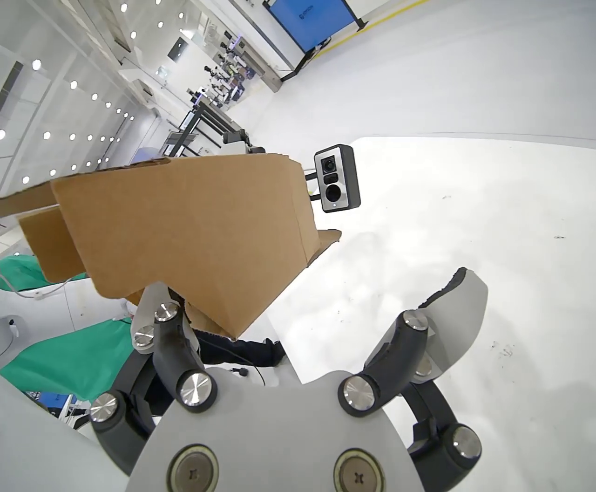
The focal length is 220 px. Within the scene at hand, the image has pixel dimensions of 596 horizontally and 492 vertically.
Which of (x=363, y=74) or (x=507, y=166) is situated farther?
(x=363, y=74)

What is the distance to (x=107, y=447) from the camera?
60mm

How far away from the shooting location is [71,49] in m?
3.370

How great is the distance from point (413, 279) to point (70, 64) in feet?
19.297

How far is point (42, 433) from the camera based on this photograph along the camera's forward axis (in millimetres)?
230

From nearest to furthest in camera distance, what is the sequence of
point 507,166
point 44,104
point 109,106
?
point 507,166, point 44,104, point 109,106

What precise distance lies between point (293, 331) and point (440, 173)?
47.4cm

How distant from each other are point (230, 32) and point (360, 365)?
4960 mm

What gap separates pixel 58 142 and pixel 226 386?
20.705ft

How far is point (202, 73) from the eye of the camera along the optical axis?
15.419ft

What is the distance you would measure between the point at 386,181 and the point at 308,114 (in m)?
2.618

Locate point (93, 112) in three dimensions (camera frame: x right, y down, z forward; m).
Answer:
(-3.943, -2.872, 4.541)

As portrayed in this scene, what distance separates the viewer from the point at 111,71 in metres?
4.366

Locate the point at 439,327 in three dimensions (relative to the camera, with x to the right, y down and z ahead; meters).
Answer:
(0.056, 0.029, 0.077)

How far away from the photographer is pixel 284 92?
149.41 inches

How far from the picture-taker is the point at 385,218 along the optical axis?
0.490 meters

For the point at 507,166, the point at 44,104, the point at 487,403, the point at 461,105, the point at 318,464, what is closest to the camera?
the point at 318,464

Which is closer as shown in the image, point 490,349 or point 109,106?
point 490,349

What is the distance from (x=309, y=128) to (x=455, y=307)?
2.803 m

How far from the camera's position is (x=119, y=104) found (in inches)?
195.64

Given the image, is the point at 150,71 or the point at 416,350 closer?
the point at 416,350

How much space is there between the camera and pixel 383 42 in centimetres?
212.2

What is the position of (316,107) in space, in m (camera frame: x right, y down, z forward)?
(0.411, -1.658, 2.597)
